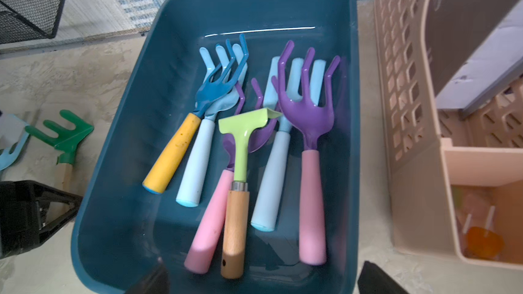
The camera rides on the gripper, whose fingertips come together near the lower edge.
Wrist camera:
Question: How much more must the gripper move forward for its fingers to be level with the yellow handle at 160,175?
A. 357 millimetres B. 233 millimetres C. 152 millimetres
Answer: C.

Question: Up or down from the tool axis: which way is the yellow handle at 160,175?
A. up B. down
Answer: B.

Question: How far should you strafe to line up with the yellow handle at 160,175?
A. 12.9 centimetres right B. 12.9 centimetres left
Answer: B.

